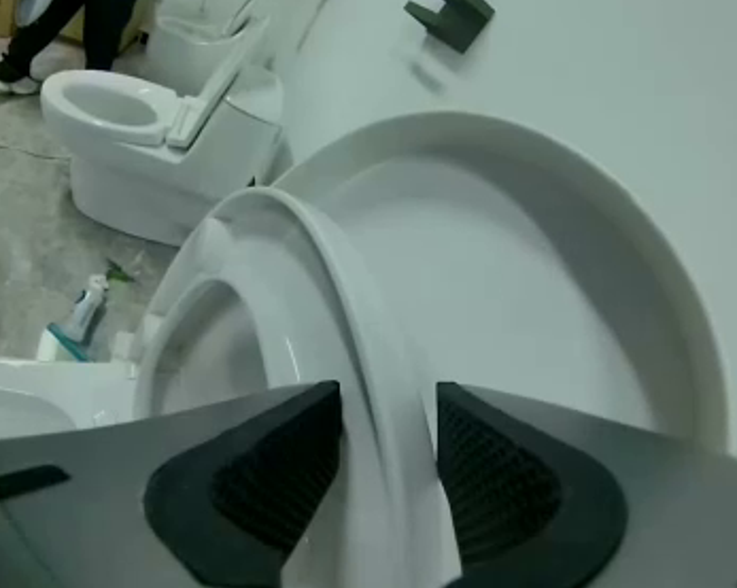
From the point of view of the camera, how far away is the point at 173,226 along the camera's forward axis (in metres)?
1.023

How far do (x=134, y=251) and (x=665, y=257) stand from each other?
1.281m

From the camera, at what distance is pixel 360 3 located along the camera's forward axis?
81.9 cm

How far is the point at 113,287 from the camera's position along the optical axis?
34.24 inches

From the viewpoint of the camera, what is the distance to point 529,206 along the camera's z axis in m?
0.134

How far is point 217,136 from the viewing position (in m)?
0.764

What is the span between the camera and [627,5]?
0.217 m

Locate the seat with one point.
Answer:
(338, 323)

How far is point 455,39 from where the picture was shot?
43.7 centimetres

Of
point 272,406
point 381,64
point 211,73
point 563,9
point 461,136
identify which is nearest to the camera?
point 272,406

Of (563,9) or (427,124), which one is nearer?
(427,124)

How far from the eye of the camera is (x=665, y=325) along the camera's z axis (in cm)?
8.3

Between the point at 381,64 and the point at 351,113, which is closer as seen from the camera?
the point at 381,64

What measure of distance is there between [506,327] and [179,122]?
42.92 inches

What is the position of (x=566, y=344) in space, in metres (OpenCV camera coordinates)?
(0.081, 0.024, 0.120)

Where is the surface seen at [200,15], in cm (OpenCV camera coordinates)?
(-129.5, -196.6, 163.6)

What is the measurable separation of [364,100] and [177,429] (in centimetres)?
81.4

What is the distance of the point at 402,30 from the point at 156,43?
1.579 m

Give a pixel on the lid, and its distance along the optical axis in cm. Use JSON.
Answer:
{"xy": [597, 260], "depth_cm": 10.9}
